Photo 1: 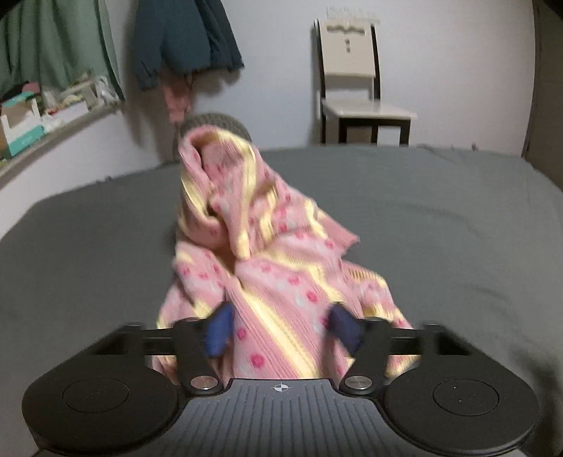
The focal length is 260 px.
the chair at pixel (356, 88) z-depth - 50.8 inches
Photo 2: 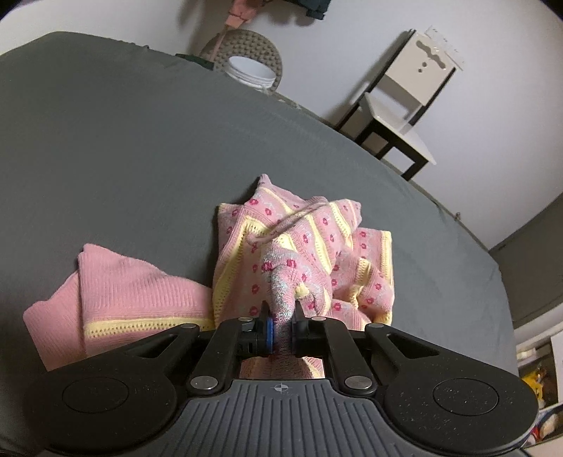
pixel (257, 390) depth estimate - 2.4 inches
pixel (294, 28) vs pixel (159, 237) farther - pixel (294, 28)
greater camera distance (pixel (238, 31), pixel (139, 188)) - pixel (238, 31)
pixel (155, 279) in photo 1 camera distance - 8.9 inches
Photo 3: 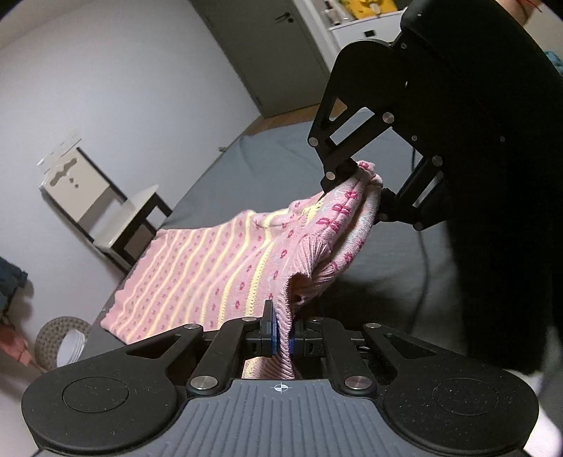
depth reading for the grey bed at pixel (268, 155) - 27.0 inches
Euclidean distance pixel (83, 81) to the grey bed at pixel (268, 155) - 65.4 inches
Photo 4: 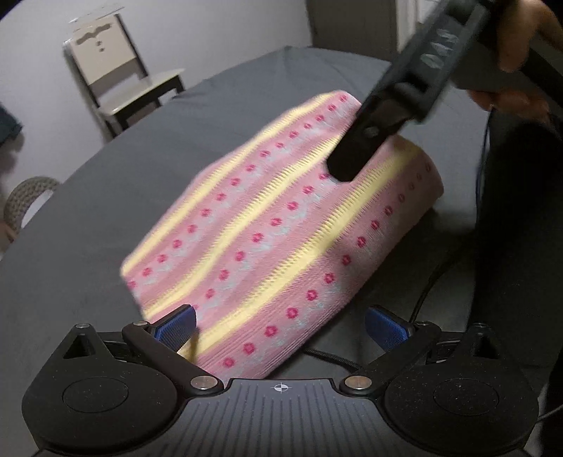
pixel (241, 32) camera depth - 61.8 inches
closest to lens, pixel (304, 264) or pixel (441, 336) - pixel (441, 336)
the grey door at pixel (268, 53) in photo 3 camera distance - 77.4 inches
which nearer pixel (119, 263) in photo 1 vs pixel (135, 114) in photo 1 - pixel (119, 263) in photo 1
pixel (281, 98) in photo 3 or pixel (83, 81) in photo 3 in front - pixel (83, 81) in photo 3
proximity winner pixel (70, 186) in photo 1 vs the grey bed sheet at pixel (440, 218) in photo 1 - the grey bed sheet at pixel (440, 218) in photo 1
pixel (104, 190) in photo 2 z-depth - 6.8 inches
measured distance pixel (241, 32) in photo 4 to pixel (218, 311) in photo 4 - 87.5 inches
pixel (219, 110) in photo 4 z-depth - 17.1 inches
